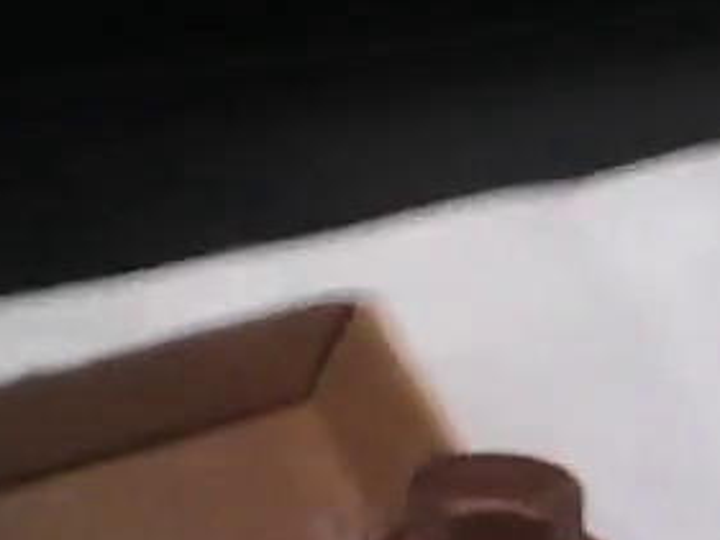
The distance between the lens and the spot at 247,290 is 293 mm.
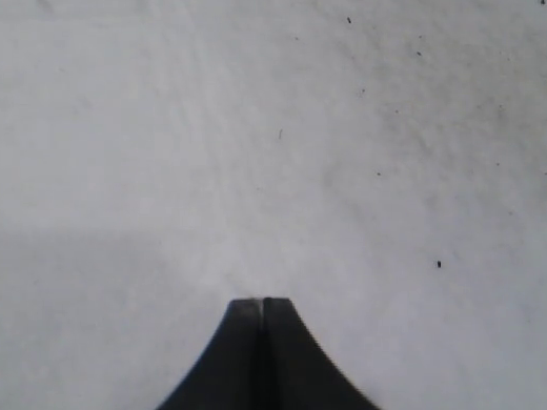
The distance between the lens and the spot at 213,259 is 187 mm.
